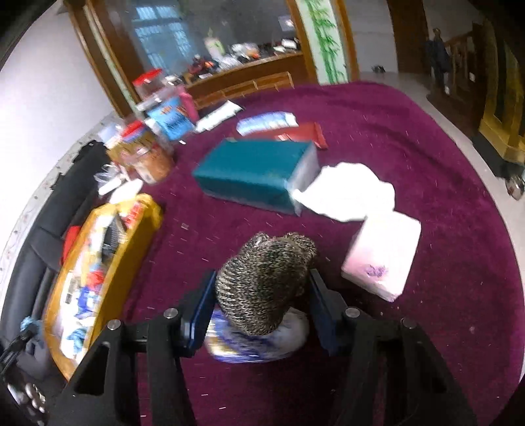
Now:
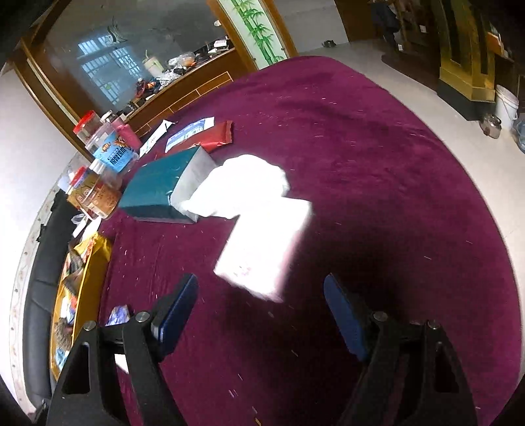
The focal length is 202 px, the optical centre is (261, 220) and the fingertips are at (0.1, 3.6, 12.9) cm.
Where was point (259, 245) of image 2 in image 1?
[388, 251]
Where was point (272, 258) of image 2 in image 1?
[403, 263]
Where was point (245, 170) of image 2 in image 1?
[359, 178]
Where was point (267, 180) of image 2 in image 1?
[379, 194]
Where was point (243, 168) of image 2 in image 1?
[357, 176]
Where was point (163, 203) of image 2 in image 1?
[277, 186]
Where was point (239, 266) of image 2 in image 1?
[371, 266]
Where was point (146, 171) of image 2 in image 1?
[240, 148]
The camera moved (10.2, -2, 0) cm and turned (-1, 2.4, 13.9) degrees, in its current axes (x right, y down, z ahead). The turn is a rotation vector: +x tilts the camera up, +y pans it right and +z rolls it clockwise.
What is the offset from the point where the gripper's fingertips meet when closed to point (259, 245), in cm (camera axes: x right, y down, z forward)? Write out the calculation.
Match in image 1: (388, 251)
Lens distortion: too large to triangulate
Estimated depth: about 14.5 cm
Right of the camera = (x - centre x) * depth / focal length = (259 - 261) * 14.5 / 202 = -0.1 cm
Down from the camera = (y - centre y) * depth / focal length = (245 - 220) * 14.5 / 202 = 1.8 cm
From the fingertips = (right, down, depth) - fingertips = (-0.1, 1.8, 14.5) - (0.1, 3.6, 12.9) = (-0.2, -1.8, 1.6) cm
Between the fingers? no
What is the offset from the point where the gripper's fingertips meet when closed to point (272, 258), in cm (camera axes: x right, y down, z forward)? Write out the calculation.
Match in image 1: (403, 263)
Lens distortion: too large to triangulate
Estimated depth: about 13.7 cm
Right of the camera = (x - centre x) * depth / focal length = (272 - 261) * 13.7 / 202 = 0.7 cm
Down from the camera = (y - centre y) * depth / focal length = (258 - 220) * 13.7 / 202 = 2.6 cm
From the fingertips = (right, down, depth) - fingertips = (0.7, 2.6, 13.7) - (0.1, 3.6, 12.9) = (0.6, -1.0, 0.8) cm
Between the fingers? maybe
